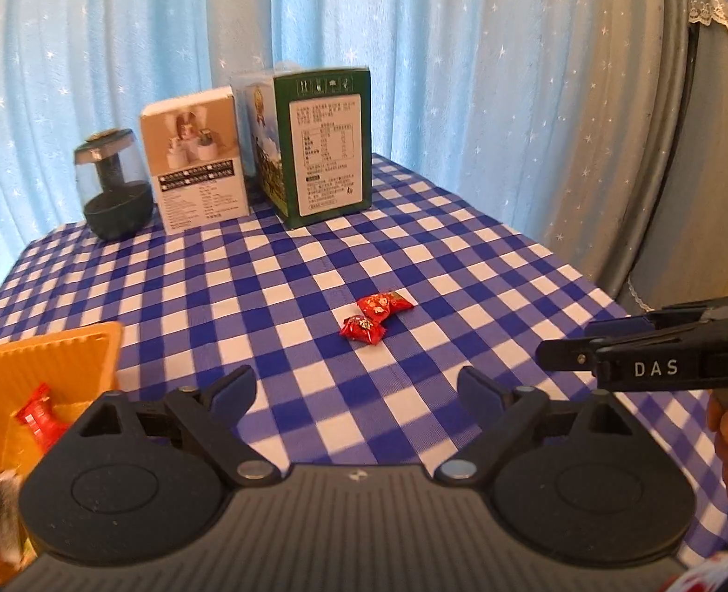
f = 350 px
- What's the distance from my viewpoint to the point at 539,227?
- ~105 centimeters
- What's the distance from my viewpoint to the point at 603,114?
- ~77 centimeters
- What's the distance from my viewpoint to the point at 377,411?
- ~25 centimeters
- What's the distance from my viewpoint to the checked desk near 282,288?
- ~35 centimeters
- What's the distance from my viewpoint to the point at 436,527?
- ~5 centimeters
